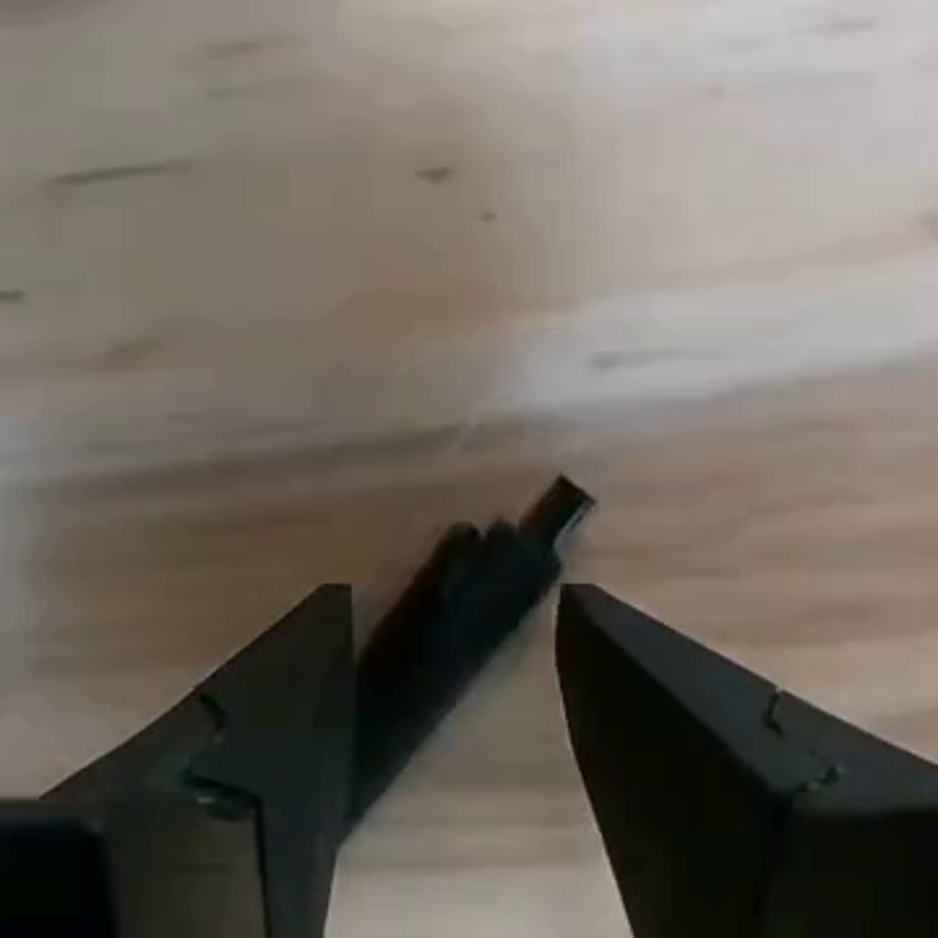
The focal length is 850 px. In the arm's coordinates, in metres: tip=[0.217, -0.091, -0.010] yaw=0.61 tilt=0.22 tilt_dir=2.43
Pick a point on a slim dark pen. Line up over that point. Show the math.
Slim dark pen: pixel (483, 597)
Spot straight below the gripper: (468, 607)
Offset right in the picture ≈ 0.002 m
Offset up in the picture ≈ 0.001 m
Picture right, in the arm's axes = (cos(yaw), sin(yaw)) = (cos(0.61), sin(0.61)) = (0.820, 0.573)
Picture up, in the arm's axes = (-sin(yaw), cos(yaw)) = (-0.573, 0.820)
Move = offset right * picture right + offset up * picture up = 0.002 * (0.820, 0.573) + 0.001 * (-0.573, 0.820) = (0.001, 0.002) m
Goal = tip + move = (0.217, -0.091) + (0.001, 0.002) = (0.218, -0.089) m
Distance to move = sqrt(0.001^2 + 0.002^2) = 0.002 m
Lined up before moving (within 0.02 m)? 0.002 < 0.02, so yes
